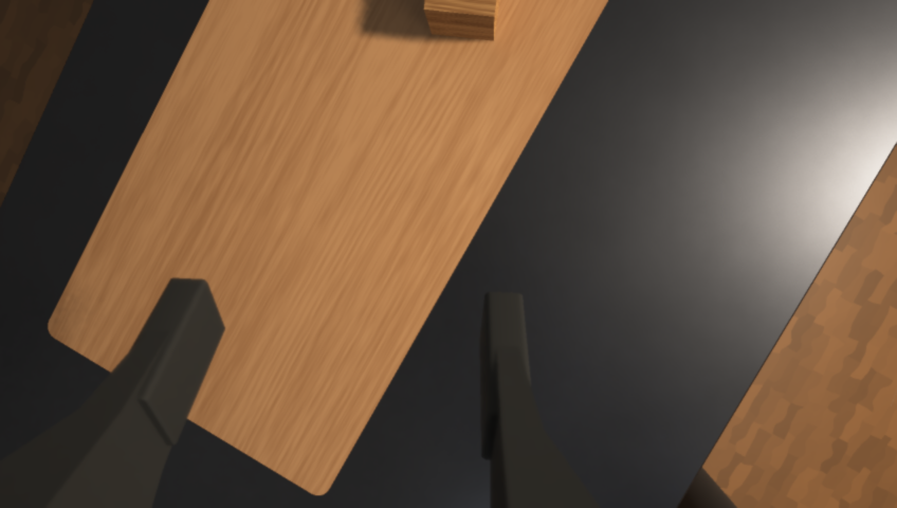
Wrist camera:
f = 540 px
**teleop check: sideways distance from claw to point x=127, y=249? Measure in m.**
0.207 meters left

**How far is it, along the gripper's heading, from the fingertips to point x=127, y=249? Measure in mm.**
189 millimeters

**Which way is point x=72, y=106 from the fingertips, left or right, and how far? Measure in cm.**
24.7 centimeters left

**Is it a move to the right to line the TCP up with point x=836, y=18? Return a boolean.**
true

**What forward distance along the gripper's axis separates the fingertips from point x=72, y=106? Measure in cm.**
25.4 centimeters

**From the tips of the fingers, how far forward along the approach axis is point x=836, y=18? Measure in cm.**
26.7 centimeters

